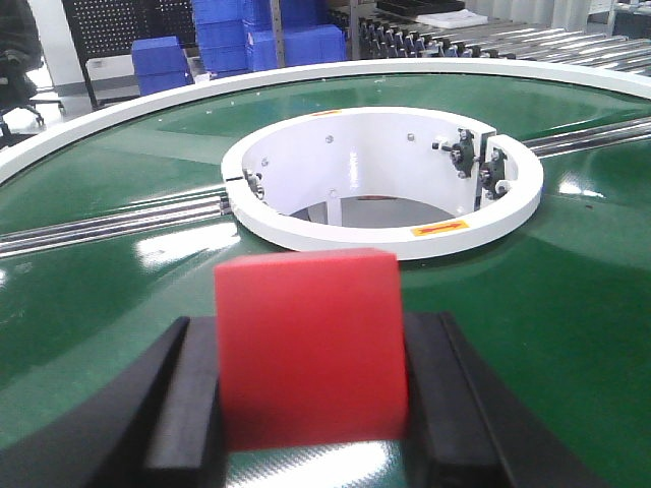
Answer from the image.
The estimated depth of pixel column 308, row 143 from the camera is 123 centimeters.
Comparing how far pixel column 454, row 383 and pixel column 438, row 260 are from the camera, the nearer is pixel column 454, row 383.
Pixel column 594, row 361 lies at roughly 54 centimeters from the camera.
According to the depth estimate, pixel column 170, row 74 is 358 centimeters from the camera.
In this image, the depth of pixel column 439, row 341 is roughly 10 centimeters.
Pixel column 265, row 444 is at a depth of 10 centimeters.
